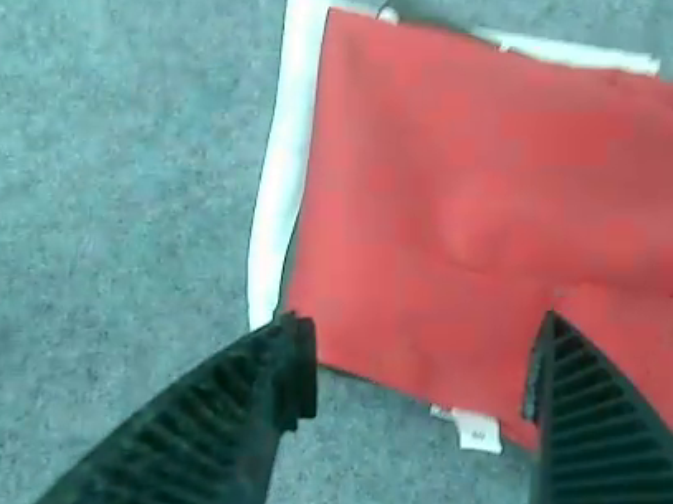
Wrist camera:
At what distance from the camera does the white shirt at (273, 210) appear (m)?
0.304
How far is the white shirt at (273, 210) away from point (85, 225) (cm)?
7.5
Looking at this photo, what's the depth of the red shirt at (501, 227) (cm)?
27.4
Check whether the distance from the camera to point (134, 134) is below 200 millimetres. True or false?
False
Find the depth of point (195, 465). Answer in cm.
9.8
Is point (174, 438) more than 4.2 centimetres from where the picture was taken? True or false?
True
